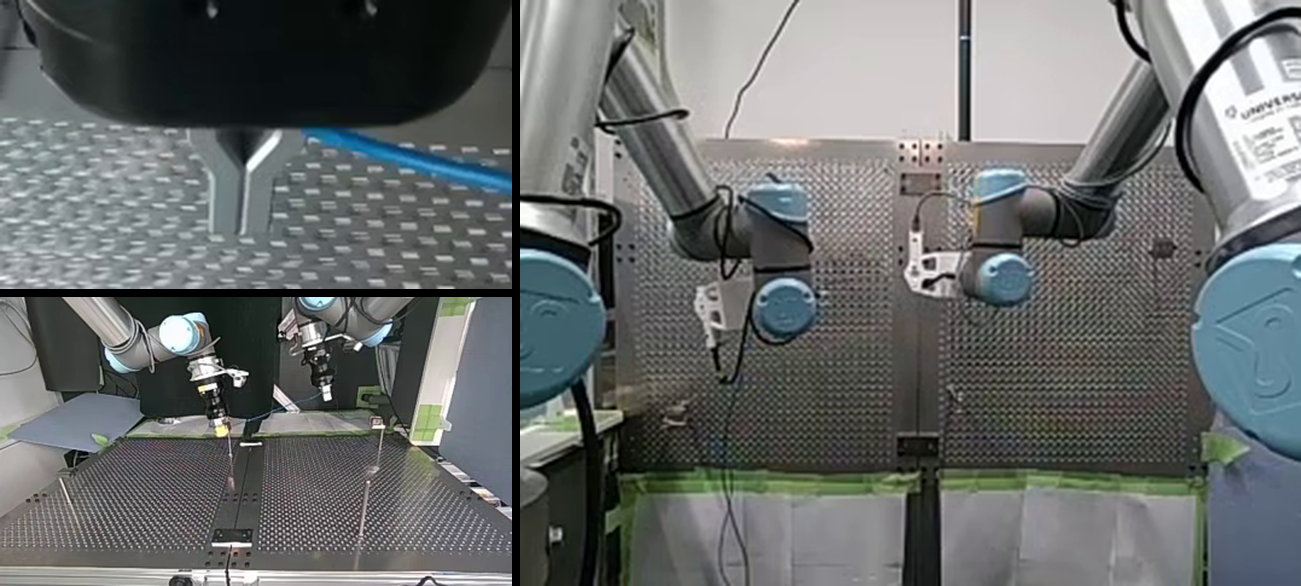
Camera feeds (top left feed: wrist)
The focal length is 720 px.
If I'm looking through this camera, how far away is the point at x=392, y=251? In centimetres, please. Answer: 45.5 centimetres
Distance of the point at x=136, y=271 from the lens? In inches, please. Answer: 17.8 inches
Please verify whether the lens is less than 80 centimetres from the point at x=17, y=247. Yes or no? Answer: Yes
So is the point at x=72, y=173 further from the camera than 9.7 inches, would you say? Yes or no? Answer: Yes
